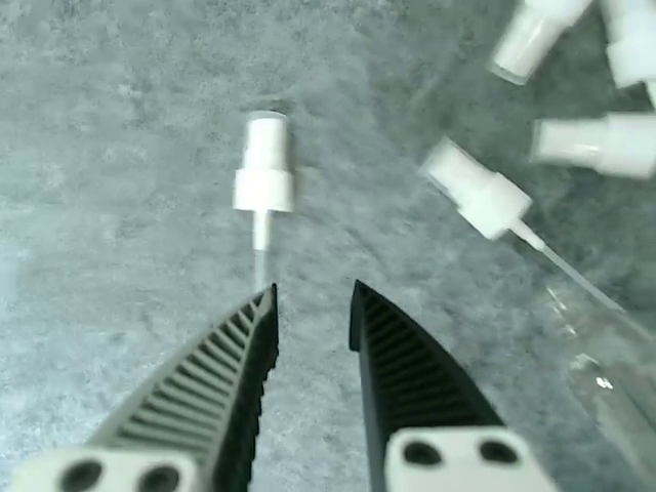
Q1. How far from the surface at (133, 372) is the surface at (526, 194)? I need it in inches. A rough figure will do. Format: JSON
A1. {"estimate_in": 8}

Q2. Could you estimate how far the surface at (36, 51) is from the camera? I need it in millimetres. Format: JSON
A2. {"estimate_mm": 214}

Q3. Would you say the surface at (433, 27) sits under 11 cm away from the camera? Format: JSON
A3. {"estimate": false}

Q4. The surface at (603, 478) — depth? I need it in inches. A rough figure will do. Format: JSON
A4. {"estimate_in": 8}

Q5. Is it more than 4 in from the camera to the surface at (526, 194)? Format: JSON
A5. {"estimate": true}

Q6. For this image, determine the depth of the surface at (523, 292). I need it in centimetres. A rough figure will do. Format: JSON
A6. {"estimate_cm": 20}

